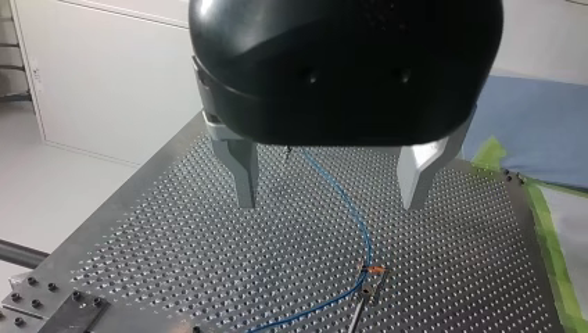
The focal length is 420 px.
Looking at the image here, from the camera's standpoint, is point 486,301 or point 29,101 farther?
point 29,101

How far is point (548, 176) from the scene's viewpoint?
1054mm

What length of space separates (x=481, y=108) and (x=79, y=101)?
5.223 feet

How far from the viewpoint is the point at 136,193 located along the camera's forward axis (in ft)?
2.526

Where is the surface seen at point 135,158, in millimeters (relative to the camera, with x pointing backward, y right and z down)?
(-1933, -749, -95)

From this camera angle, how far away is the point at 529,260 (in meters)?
0.784

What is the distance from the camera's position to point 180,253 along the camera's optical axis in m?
0.670

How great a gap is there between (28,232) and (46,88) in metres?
0.640

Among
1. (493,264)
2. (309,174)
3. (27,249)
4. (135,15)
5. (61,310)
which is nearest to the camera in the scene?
(61,310)

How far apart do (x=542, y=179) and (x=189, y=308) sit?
902mm

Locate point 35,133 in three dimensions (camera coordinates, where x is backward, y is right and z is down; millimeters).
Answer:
(-2085, -1299, -226)

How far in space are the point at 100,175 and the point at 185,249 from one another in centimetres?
142.3

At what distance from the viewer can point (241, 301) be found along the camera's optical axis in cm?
61.3

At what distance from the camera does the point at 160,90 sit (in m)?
1.691

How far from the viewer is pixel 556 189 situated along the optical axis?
1.019 m

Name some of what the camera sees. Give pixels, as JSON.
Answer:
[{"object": "clip", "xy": [375, 271]}]

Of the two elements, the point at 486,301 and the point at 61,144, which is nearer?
the point at 486,301

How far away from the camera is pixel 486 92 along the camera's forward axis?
1331 mm
